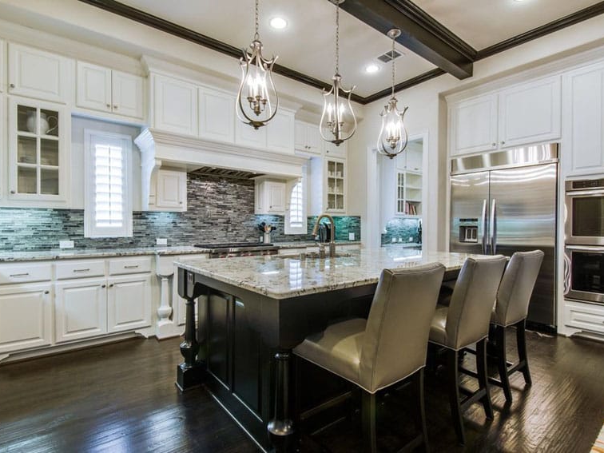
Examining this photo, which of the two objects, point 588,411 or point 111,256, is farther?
point 111,256

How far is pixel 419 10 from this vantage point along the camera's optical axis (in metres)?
3.06

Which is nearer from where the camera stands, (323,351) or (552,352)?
(323,351)

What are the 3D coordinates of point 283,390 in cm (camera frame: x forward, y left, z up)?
(156, 9, -77)

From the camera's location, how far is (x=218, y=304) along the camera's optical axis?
2.25 m

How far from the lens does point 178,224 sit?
420cm

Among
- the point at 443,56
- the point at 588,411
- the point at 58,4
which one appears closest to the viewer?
the point at 588,411

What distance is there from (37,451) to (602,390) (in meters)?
3.59

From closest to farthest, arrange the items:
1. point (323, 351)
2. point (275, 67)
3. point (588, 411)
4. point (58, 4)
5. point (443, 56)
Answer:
1. point (323, 351)
2. point (588, 411)
3. point (58, 4)
4. point (443, 56)
5. point (275, 67)

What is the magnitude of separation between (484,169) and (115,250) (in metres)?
4.40

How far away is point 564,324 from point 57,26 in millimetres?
5801

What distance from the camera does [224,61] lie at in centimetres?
390

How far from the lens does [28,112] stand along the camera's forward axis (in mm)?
3154

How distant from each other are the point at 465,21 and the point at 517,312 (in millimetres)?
2884

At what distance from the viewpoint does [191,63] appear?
367 centimetres

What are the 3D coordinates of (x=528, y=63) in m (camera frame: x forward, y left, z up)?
(3.54, -2.50, 1.80)

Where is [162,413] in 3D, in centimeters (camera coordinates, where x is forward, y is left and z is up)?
(212, 88, -118)

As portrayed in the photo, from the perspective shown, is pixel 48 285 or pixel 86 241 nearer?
pixel 48 285

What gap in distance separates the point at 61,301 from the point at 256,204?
2534 millimetres

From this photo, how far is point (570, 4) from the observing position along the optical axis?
118 inches

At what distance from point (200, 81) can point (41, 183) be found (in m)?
1.92

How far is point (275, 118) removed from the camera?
4506 millimetres

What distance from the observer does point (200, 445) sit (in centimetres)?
181
